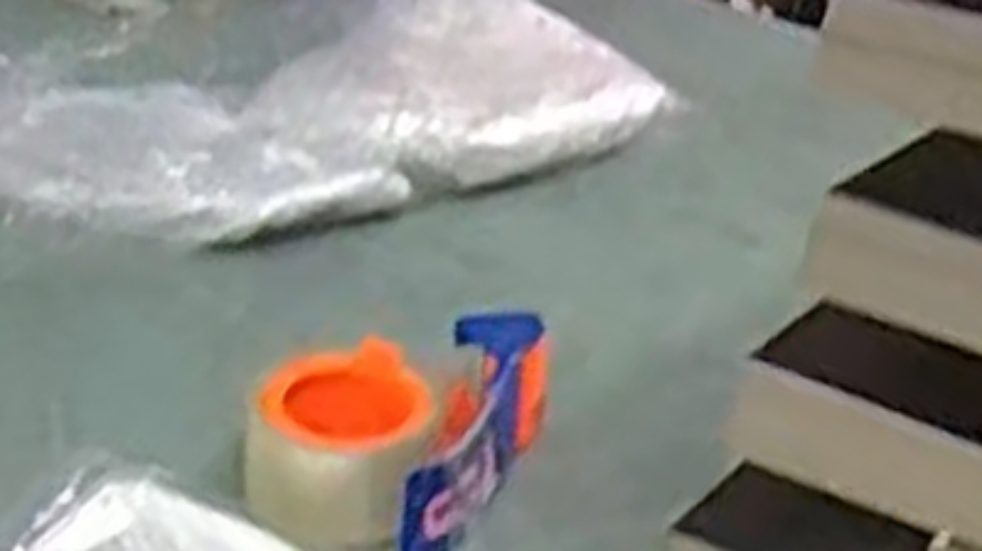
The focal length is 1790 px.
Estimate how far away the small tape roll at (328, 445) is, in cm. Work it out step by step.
Opposite edges: (365, 338), (365, 550)
Physical size ≈ 9.7 cm
Size in pixels = 550 - 338 = 212 px
Depth = focal length × physical size / size in pixels = 1790 × 9.7 / 212 = 81.9 cm
